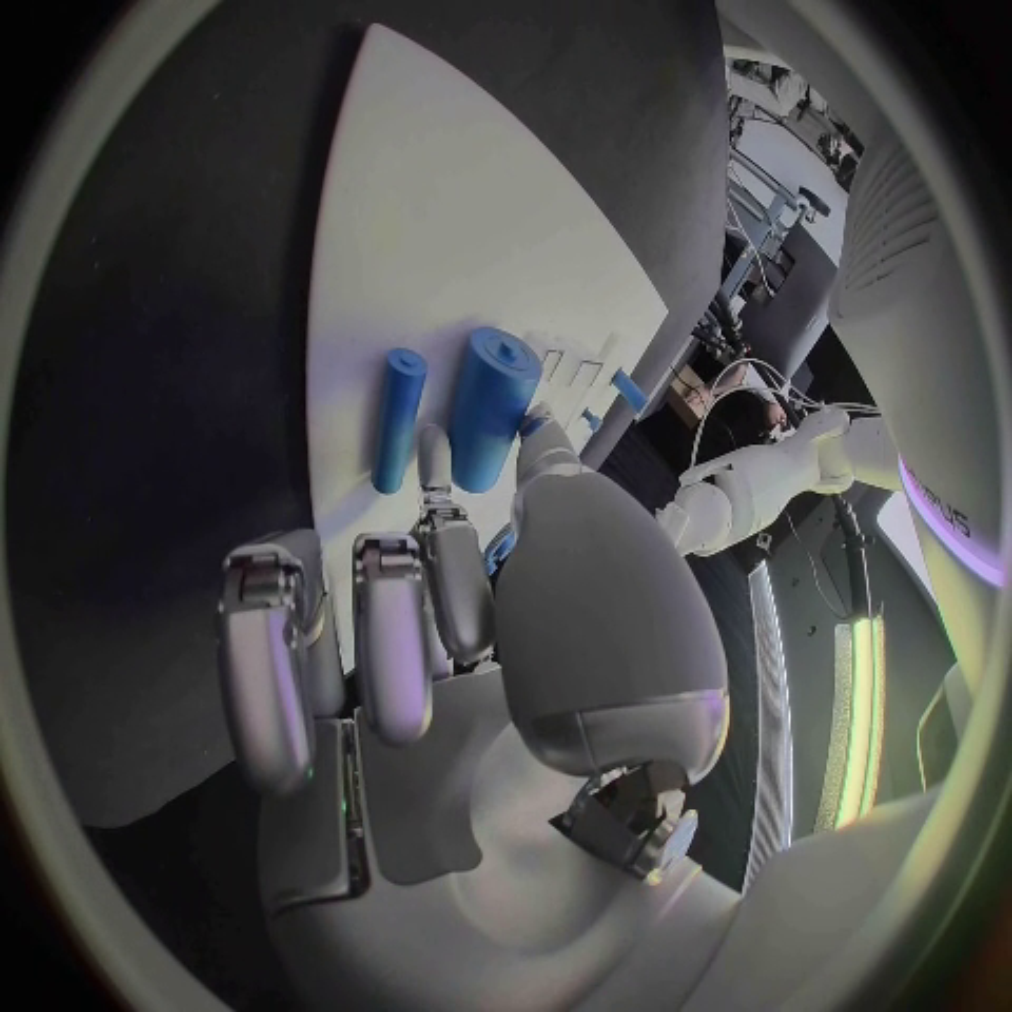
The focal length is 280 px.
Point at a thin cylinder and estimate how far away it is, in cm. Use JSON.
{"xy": [401, 418], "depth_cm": 9.5}
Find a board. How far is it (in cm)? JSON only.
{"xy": [420, 235], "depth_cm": 6.8}
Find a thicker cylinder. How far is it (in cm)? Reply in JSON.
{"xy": [492, 407], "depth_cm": 10.9}
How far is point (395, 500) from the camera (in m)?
0.147
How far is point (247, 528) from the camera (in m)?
0.086
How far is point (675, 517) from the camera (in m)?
0.340
